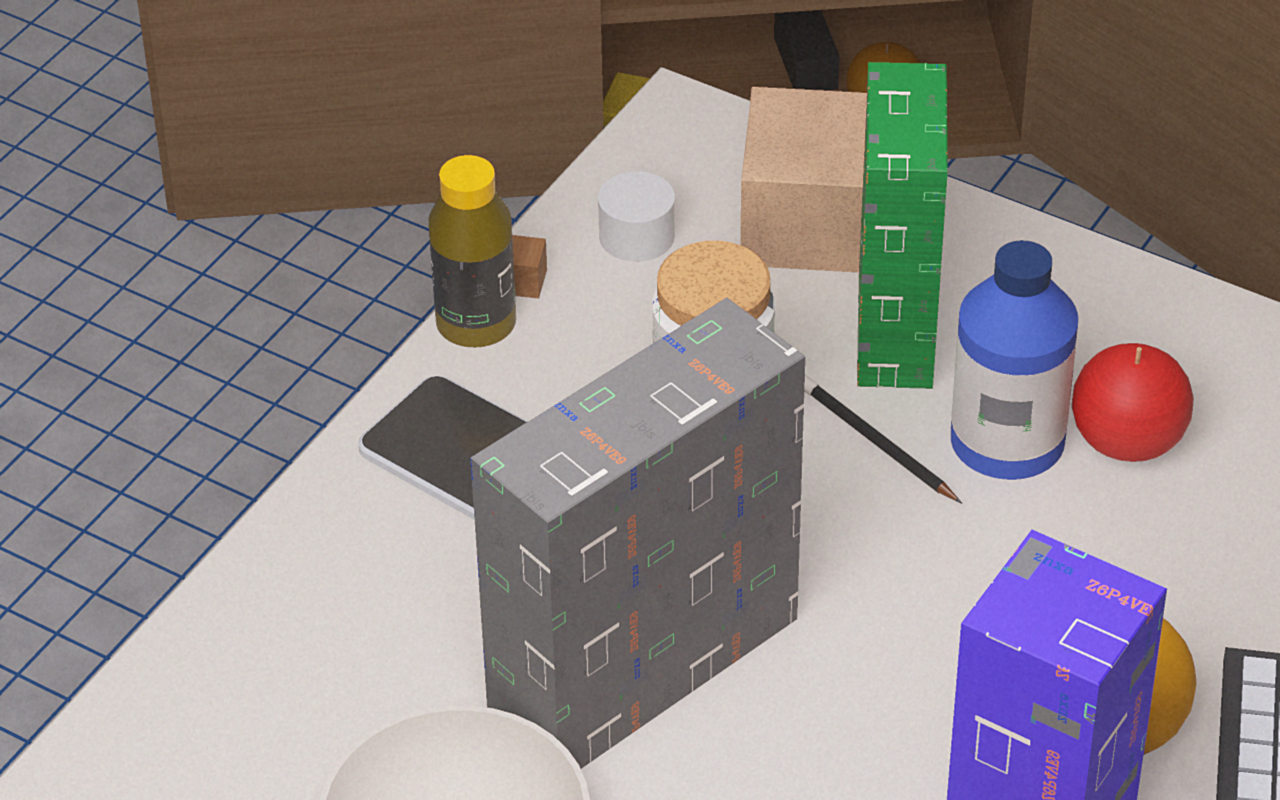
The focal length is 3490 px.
[request] Along the viewing direction, how far away is the bottle located at (1014, 367), in feet? Just the number.
[reply] 6.0
[request] The box located at (642, 531): how wide, in feet? Just the number.
[reply] 0.6
[request] Is the breadth of the bottle located at (1014, 367) smaller than 0.094ft?
[reply] nope
[request] Estimate the camera's range to the pencil located at (878, 439). Use feet. Just the number.
[reply] 6.3
